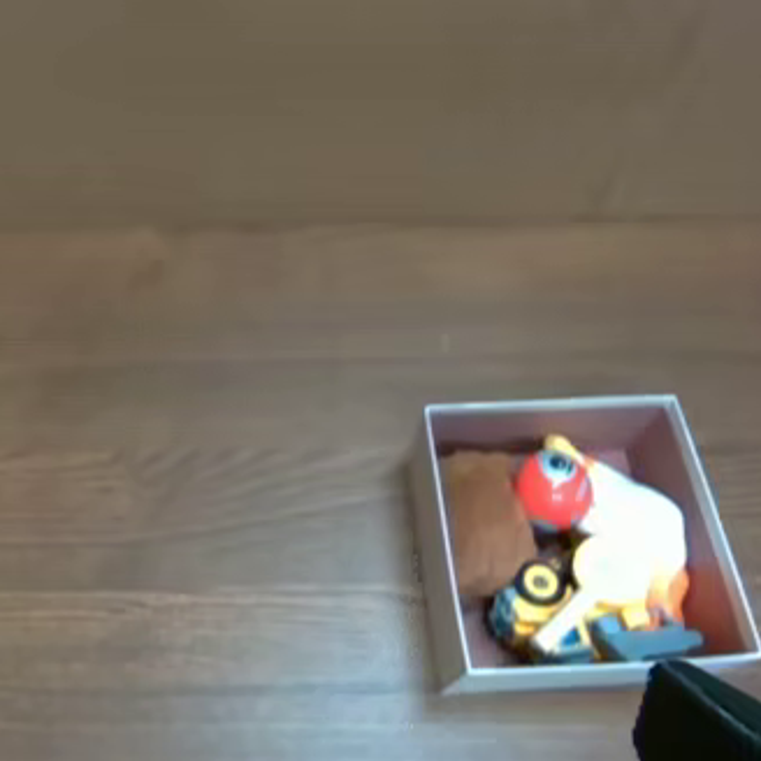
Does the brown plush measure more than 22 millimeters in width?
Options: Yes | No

Yes

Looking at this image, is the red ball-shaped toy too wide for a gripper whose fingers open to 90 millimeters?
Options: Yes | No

No

